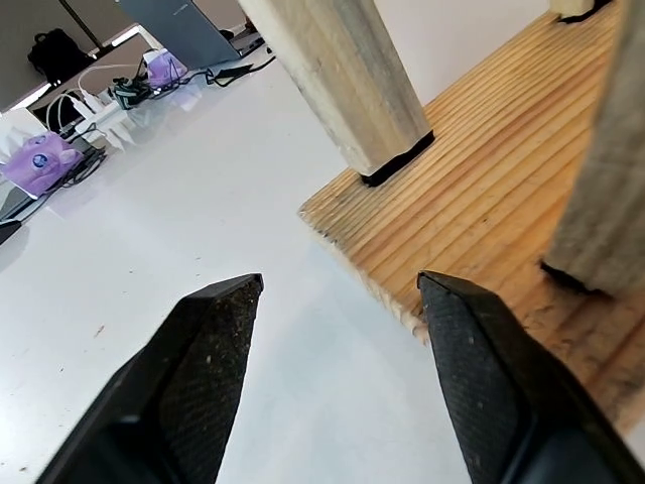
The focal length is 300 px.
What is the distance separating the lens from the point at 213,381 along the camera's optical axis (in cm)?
6.6

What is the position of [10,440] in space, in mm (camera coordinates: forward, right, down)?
(168, -182, 102)

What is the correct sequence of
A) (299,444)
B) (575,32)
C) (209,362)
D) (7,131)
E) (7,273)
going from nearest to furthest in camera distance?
1. (209,362)
2. (299,444)
3. (575,32)
4. (7,273)
5. (7,131)

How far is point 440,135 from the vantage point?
0.530ft

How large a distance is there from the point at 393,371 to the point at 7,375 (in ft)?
0.91

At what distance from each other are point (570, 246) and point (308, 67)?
0.391 ft

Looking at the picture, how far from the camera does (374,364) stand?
11.5cm

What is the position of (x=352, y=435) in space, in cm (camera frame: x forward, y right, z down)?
(10.3, 0.7, 5.9)

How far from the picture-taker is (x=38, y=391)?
7.35 inches

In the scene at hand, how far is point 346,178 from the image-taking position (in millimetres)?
183

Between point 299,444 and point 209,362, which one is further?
point 299,444

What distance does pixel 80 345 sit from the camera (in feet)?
0.66

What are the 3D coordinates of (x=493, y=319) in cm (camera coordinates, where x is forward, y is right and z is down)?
(6.4, 3.4, 1.2)

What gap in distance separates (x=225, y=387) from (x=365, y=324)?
0.07 meters

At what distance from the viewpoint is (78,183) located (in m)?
0.53

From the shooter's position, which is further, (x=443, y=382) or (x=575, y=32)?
(x=575, y=32)

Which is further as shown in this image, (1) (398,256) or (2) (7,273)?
(2) (7,273)

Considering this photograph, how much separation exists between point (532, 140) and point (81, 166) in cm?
72.8

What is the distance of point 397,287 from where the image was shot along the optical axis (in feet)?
0.39

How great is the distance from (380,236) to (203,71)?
0.80m

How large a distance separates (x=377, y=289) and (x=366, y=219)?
0.136 ft

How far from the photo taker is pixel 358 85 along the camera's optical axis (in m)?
0.14

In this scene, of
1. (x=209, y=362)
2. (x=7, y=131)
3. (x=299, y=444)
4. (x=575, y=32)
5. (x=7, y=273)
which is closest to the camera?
(x=209, y=362)
